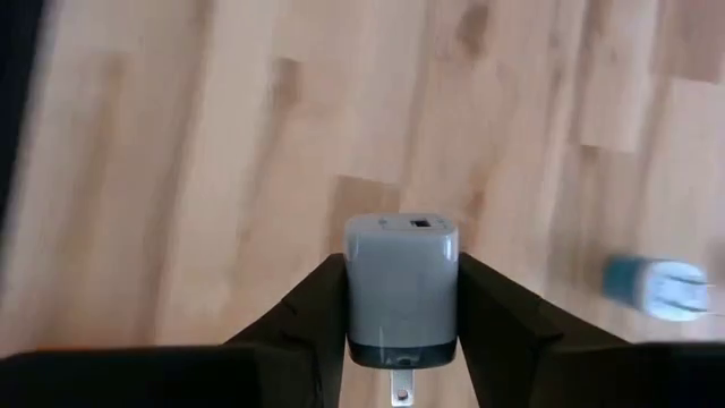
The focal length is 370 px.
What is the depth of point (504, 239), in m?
0.216
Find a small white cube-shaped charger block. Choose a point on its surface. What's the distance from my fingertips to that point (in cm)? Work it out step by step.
Where the fingertips would meet: at (407, 268), depth ≈ 10.9 cm
Small white cube-shaped charger block: at (401, 245), depth ≈ 8.8 cm
Ahead = object depth - fingertip depth = 8.8 - 10.9 = -2.1 cm
Right of the fingertips ≈ -0.3 cm
Down from the fingertips ≈ -0.9 cm
Distance = √(ahead² + right² + down²) = √((-2.1)² + (-0.3)² + (-0.9)²) = 2.3 cm
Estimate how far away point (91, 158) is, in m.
0.215
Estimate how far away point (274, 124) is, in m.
0.217
